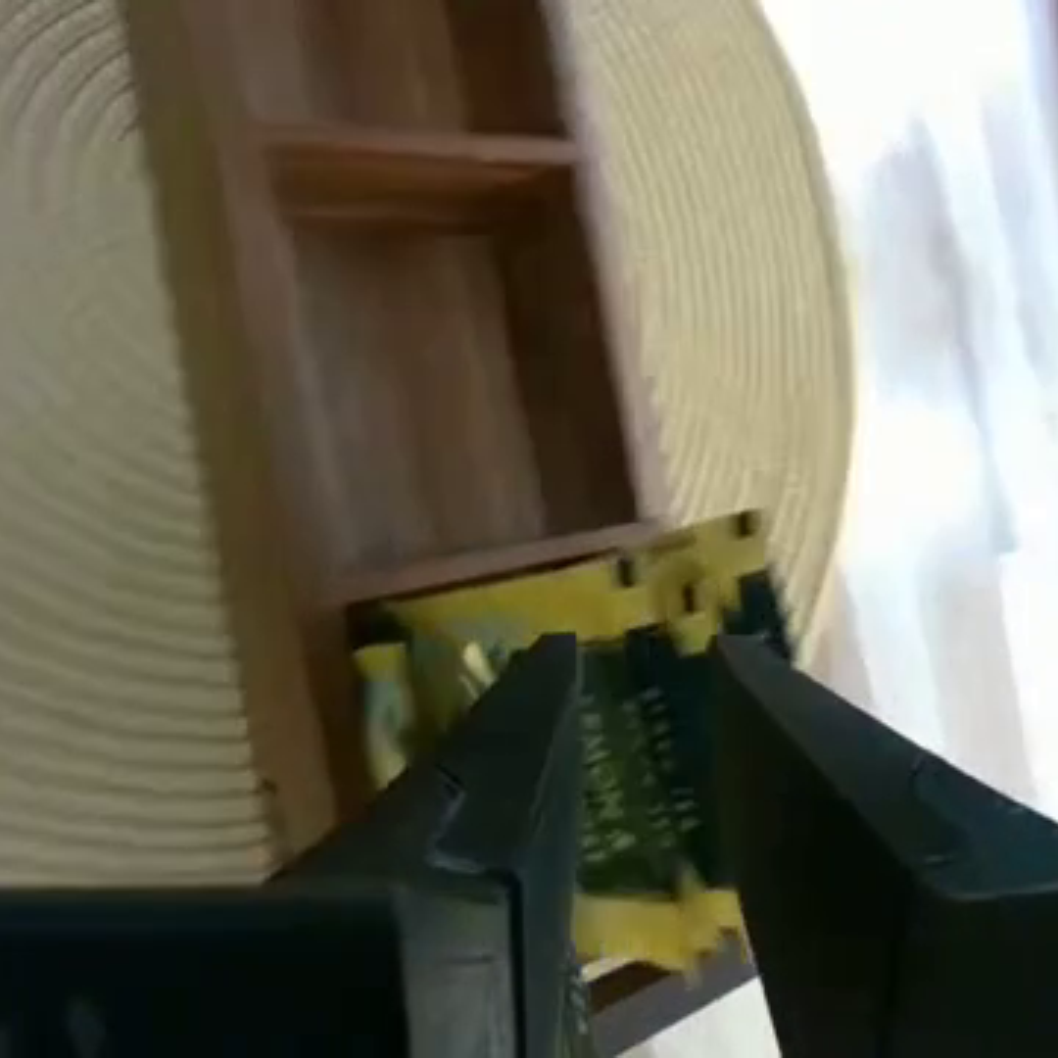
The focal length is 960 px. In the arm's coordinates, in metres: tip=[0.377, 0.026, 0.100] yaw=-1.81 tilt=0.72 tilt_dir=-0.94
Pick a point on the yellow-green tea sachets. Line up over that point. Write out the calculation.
Yellow-green tea sachets: at (621, 683)
Going straight down, the gripper lands at: (365, 689)
Offset right in the picture ≈ 0.018 m
Offset up in the picture ≈ 0.001 m
Picture right, in the arm's axes = (cos(yaw), sin(yaw)) = (cos(-1.81), sin(-1.81)) = (-0.237, -0.972)
Picture up, in the arm's axes = (-sin(yaw), cos(yaw)) = (0.972, -0.237)
Move = offset right · picture right + offset up · picture up = 0.018 · (-0.237, -0.972) + 0.001 · (0.972, -0.237) = (-0.003, -0.018) m
Goal = tip + move = (0.377, 0.026) + (-0.003, -0.018) = (0.374, 0.008) m
Length of the move = √((-0.003)² + (-0.018)²) = 0.018 m
Lined up already (within 0.02 m)? 0.018 < 0.02, so yes
